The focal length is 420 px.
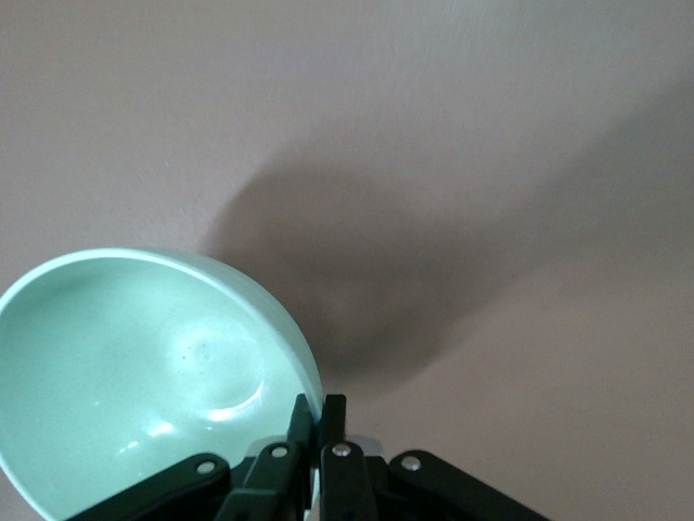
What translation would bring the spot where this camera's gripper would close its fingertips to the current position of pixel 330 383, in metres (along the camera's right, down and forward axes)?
(0.000, 0.009, 0.074)

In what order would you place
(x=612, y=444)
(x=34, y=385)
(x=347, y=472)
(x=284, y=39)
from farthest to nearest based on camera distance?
1. (x=612, y=444)
2. (x=284, y=39)
3. (x=34, y=385)
4. (x=347, y=472)

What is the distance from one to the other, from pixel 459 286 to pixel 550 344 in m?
0.06

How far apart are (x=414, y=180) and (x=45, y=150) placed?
0.643ft

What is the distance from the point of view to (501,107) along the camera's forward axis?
0.19 metres

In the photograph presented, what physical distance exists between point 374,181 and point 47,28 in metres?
0.18

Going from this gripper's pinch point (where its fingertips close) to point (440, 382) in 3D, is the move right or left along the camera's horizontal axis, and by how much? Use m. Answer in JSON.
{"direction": "right", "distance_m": 0.061}

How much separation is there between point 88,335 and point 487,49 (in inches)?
8.42

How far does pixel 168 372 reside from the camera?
20.2 centimetres

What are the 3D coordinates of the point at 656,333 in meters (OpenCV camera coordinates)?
(0.153, 0.036, 0.207)

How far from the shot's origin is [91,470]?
17.7 centimetres

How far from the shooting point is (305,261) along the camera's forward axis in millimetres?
221

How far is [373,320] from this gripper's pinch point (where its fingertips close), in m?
0.07

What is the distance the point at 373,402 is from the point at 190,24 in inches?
8.43

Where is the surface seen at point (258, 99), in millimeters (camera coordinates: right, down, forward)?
(-44, -78, 200)

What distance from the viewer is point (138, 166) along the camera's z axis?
0.714 ft

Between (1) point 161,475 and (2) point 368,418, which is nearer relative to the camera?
(1) point 161,475

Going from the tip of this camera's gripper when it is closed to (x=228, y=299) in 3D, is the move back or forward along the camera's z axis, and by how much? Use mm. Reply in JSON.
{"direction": "forward", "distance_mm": 24}

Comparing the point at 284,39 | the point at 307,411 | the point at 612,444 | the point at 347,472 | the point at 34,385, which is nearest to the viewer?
the point at 347,472

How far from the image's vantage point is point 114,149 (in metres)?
0.22

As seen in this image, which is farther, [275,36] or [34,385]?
[275,36]

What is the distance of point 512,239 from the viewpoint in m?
0.20

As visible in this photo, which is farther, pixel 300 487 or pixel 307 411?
pixel 307 411

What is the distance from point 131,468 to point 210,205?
5.06 inches

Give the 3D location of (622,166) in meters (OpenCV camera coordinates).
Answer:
(0.123, -0.043, 0.187)

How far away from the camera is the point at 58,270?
141mm

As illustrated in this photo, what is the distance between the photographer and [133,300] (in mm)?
184
